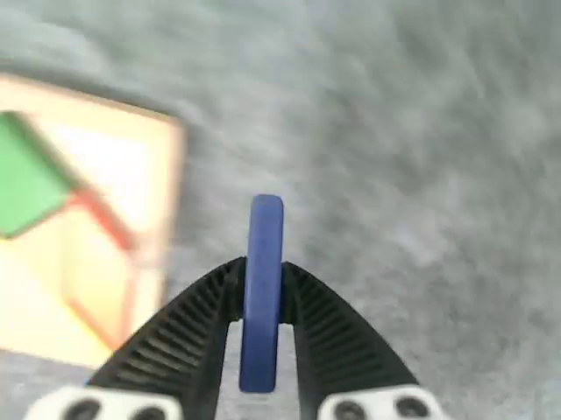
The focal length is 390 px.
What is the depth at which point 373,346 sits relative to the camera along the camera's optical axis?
0.092 m

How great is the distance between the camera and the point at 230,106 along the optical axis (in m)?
0.142

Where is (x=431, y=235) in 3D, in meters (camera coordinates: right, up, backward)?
(0.058, -0.010, -0.162)

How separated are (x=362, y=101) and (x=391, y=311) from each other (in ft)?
0.308

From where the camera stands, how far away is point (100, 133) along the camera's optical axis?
148mm

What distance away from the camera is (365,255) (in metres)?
0.166

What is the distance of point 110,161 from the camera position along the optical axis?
153 mm

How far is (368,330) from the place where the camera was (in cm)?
9.7

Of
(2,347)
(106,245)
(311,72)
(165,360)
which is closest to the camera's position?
(165,360)

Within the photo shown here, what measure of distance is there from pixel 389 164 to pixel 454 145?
0.024 meters

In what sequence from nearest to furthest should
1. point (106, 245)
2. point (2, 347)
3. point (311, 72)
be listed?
point (311, 72) < point (106, 245) < point (2, 347)

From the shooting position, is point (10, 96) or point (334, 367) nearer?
point (334, 367)

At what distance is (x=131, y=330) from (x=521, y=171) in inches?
7.05

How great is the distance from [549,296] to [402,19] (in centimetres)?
13.4

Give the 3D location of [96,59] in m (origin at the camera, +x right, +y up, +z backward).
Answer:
(-0.066, 0.052, -0.136)

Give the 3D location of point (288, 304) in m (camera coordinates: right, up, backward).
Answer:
(0.000, -0.027, -0.115)

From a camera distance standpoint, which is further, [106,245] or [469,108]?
[106,245]

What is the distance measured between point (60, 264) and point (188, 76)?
10.1 centimetres

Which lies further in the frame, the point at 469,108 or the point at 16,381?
the point at 16,381

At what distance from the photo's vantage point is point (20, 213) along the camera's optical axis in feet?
0.517

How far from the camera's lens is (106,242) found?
0.548ft

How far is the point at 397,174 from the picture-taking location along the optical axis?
152 mm

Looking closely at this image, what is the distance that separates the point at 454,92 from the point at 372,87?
0.029m
